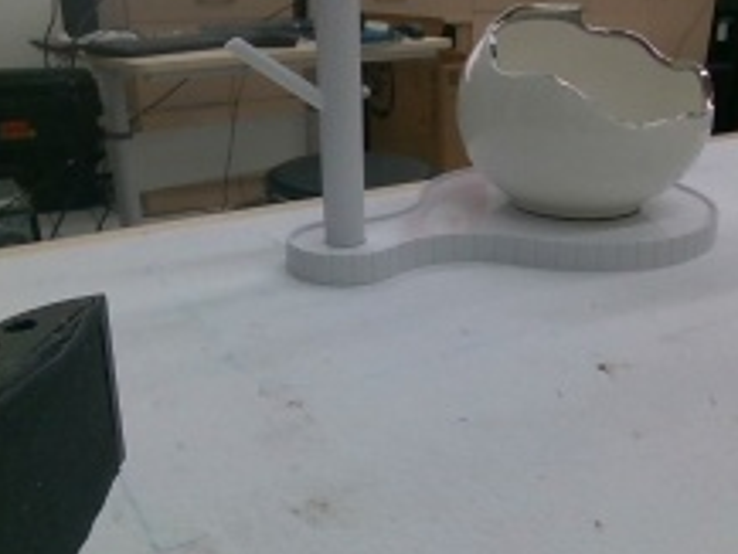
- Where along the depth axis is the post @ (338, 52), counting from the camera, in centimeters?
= 33.0
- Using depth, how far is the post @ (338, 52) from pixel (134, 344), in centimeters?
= 15.4
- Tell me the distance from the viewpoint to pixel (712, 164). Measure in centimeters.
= 56.5
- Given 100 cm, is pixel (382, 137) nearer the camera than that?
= no
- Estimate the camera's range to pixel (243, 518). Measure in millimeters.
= 201
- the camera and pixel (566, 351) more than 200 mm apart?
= yes
